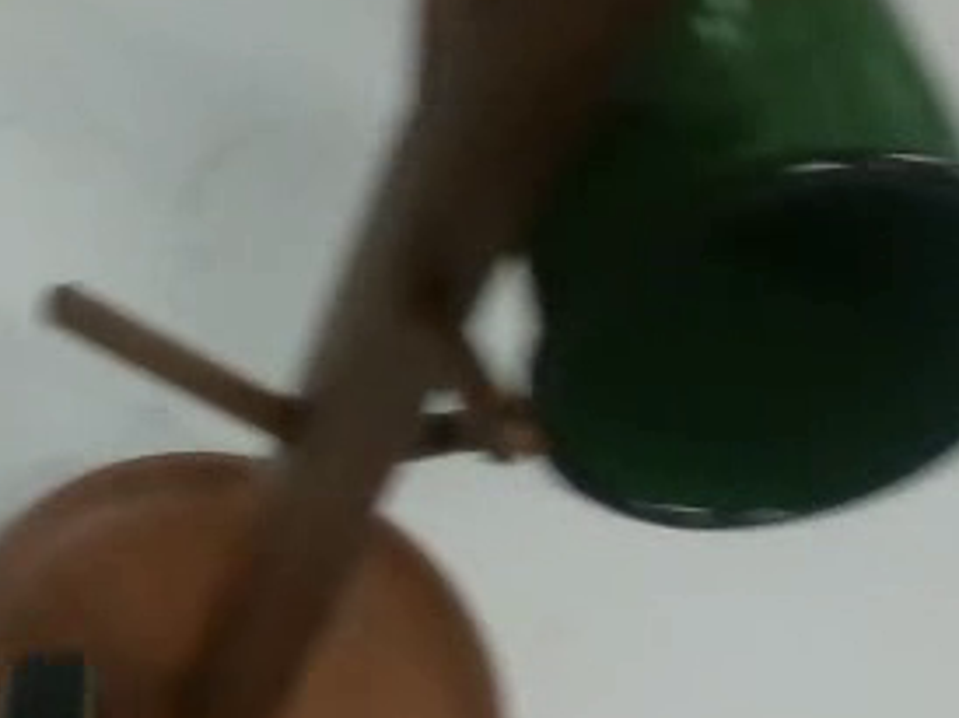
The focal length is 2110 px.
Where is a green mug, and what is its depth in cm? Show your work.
Pixel: (792, 295)
Endpoints: (652, 518), (915, 59)
Size in the image = √((915 − 652)² + (518 − 59)²) = 529 px
Actual size ≈ 9.3 cm
Depth = focal length × actual size ÷ size in the image = 2110 × 9.3 ÷ 529 = 37.1 cm
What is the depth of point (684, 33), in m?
0.35
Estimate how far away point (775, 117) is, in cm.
34.1
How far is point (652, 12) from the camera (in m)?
0.34
